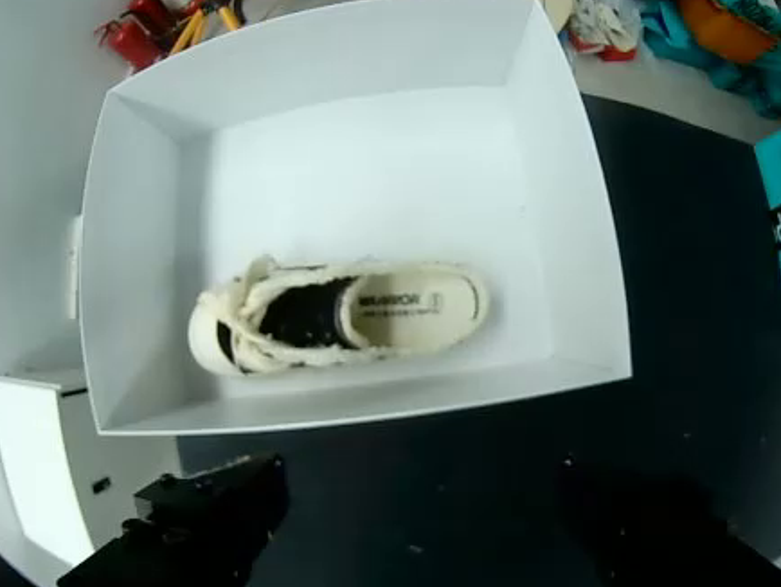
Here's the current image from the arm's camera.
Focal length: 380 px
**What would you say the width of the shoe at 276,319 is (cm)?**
6.7

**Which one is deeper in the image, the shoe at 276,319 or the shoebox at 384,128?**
shoebox

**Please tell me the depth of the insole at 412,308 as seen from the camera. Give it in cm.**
31.4

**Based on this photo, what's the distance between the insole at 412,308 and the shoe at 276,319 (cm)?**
11.1

